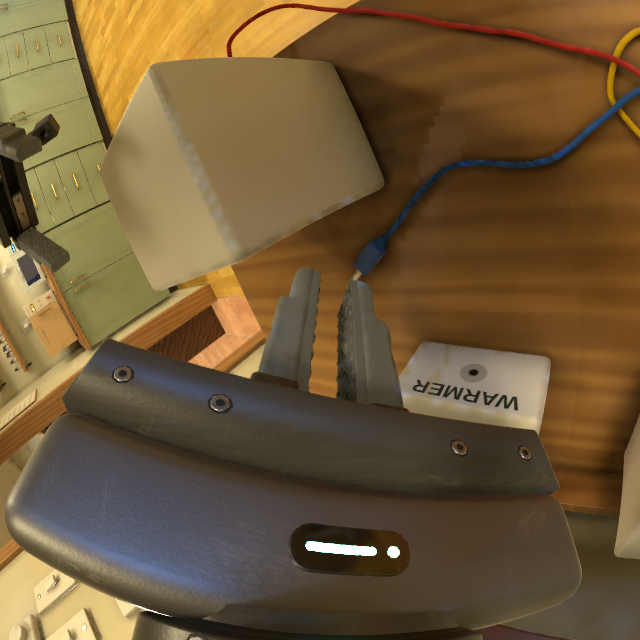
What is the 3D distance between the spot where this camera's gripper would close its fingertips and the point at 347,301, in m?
0.017

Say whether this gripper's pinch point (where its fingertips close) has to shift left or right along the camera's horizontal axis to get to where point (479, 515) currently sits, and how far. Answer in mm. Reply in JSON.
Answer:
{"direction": "right", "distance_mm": 25}

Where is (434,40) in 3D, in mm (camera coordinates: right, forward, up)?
(73, 150, 179)

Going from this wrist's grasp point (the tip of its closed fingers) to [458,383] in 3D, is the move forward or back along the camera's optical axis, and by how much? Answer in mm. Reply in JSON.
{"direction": "forward", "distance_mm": 78}

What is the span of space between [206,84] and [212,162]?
0.045m

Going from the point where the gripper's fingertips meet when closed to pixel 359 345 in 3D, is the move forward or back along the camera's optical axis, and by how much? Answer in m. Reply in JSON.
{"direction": "back", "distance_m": 0.044}

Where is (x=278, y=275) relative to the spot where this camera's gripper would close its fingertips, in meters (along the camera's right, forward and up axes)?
(-0.052, 0.219, 0.038)

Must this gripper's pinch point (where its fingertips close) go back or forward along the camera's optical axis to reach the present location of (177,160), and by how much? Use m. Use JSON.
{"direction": "back", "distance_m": 0.024}

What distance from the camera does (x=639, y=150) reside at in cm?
11.0

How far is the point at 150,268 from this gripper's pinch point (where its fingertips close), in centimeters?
13.8

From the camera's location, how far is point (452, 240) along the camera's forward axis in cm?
22.7

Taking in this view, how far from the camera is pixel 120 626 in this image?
24.6 centimetres

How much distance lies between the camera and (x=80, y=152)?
174.0 cm

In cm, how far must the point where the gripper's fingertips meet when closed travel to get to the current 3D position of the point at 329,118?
12.4

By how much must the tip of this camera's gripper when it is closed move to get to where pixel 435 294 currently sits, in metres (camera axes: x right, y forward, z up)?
(0.091, 0.109, 0.009)

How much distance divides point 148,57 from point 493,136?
82.36 inches

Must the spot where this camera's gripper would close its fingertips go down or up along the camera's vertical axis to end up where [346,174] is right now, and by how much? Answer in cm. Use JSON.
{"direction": "up", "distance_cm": 8.0}

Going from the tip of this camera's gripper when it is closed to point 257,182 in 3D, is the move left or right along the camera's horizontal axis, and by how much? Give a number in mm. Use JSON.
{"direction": "left", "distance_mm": 35}

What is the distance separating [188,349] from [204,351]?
72.3 cm

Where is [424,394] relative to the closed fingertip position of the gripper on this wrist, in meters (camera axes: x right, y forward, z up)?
(0.073, 0.080, -0.067)
